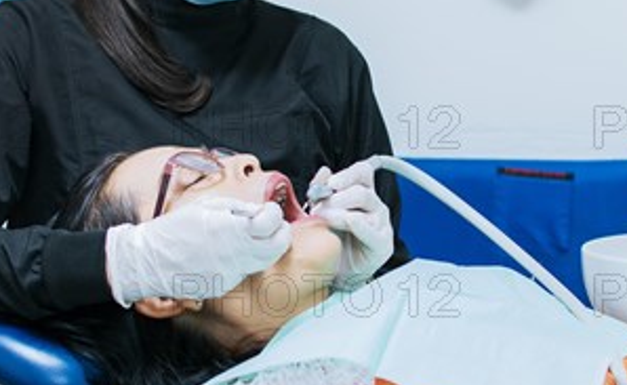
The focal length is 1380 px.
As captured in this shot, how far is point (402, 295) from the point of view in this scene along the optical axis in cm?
142

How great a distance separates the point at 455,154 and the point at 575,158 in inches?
8.9

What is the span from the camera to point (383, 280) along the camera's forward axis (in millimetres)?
1496

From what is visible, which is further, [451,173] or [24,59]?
[451,173]

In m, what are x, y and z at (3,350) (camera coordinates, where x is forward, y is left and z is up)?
(1.42, 0.32, -0.16)

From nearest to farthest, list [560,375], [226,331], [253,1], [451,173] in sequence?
[560,375] < [226,331] < [253,1] < [451,173]

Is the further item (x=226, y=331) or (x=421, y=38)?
(x=421, y=38)

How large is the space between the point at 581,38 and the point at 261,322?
1078mm

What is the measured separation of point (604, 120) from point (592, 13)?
0.62 feet

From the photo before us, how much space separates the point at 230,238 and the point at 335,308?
5.6 inches

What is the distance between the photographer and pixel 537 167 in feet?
7.35

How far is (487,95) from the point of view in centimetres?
248

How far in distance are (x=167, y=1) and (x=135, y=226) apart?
0.45 metres

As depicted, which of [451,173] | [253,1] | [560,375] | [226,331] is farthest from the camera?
[451,173]

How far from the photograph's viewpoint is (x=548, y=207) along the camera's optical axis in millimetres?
2219

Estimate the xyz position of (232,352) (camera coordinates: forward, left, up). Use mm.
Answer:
(1593, 93, -184)

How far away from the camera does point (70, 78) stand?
175 centimetres

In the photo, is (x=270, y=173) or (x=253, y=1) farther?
(x=253, y=1)

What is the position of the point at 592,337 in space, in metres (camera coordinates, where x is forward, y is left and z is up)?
(1.40, -0.28, -0.15)

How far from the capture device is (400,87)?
256 cm

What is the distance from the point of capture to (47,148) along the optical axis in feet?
5.74

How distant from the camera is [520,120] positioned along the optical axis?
2459 millimetres

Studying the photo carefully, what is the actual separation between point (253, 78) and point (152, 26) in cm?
15
